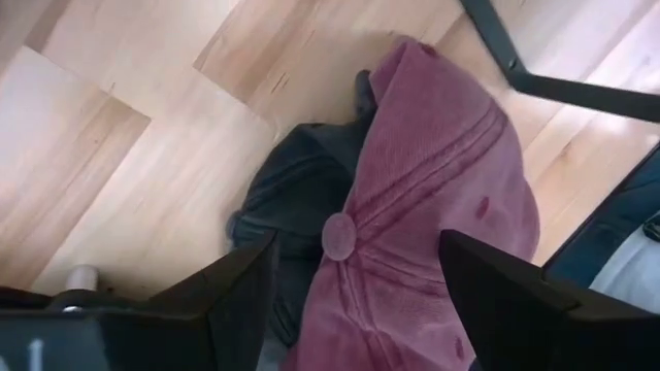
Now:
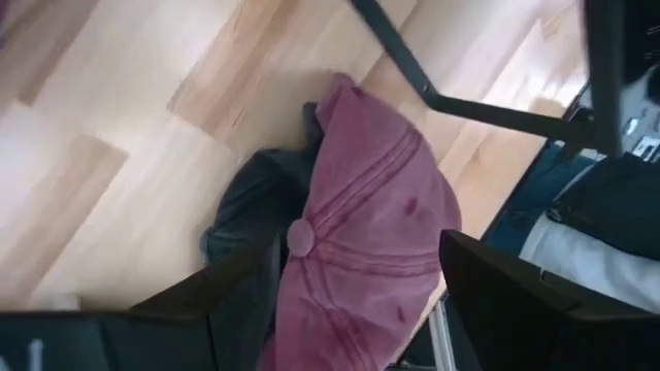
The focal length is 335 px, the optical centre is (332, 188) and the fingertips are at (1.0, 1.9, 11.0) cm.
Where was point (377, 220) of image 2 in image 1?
[444, 222]
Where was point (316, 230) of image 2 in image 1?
[358, 229]
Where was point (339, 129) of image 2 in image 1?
[400, 99]
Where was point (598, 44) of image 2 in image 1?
out of view
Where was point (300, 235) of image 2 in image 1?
[338, 234]
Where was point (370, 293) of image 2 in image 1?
[424, 318]
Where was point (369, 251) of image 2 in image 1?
[429, 264]
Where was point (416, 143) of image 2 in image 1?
[501, 124]
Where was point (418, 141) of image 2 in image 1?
[503, 122]
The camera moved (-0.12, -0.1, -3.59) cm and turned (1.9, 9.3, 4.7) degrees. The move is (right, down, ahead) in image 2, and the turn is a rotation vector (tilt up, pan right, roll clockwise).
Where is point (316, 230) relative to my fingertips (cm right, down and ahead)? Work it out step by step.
Match in image 1: (358, 229)
Lens distortion: small
With the camera's turn undone = (358, 229) rotated by (-1.9, -9.3, -4.7) degrees = (307, 240)
Shift in y = 240 - 230 = 10 px
Pixels from centre = 240 - 188 = 52 px
Depth = (focal length * move down - pixels from centre * move ahead) / shift = (335 * (-0.1) - 52 * (-3.59)) / 10 = (-33.5 - (-186.68)) / 10 = 153.18 / 10 = 15.3 cm
Right of the camera = (x - centre x) * depth / focal length = (316 - 332) * 15.3 / 335 = -0.7 cm
Down from the camera = (y - centre y) * depth / focal length = (230 - 188) * 15.3 / 335 = 1.9 cm
From the fingertips = (right, down, depth) - fingertips = (-0.7, 1.9, 15.3) - (1.0, 1.9, 11.0) = (-1.7, 0.0, 4.3) cm
Between the fingers? no
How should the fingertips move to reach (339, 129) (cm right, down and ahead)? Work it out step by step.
Match in image 1: (400, 99)
Lens distortion: small
With the camera's turn undone = (400, 99) rotated by (-1.9, -9.3, -4.7) degrees = (338, 109)
Shift in y = 109 - 129 = -20 px
Pixels from centre = 109 - 188 = -79 px
Depth = (focal length * move down - pixels from centre * move ahead) / shift = (335 * (-0.1) - (-79) * (-3.59)) / (-20) = (-33.5 - 283.61) / (-20) = -317.11 / (-20) = 15.9 cm
Right of the camera = (x - centre x) * depth / focal length = (339 - 332) * 15.9 / 335 = 0.3 cm
Down from the camera = (y - centre y) * depth / focal length = (129 - 188) * 15.9 / 335 = -2.8 cm
From the fingertips = (right, down, depth) - fingertips = (0.3, -2.8, 15.9) - (1.0, 1.9, 11.0) = (-0.7, -4.7, 4.9) cm
Between the fingers? no
